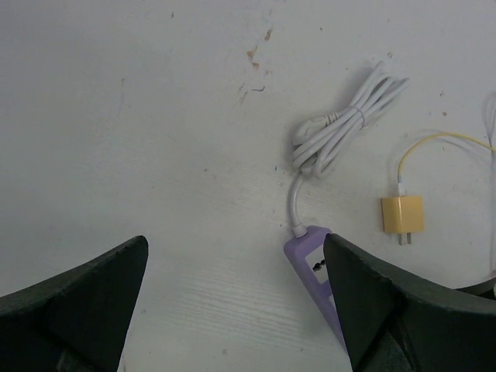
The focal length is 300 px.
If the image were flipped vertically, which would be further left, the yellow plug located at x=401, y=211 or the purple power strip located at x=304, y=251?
The purple power strip

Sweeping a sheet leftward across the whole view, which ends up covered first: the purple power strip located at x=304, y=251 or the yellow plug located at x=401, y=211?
The yellow plug

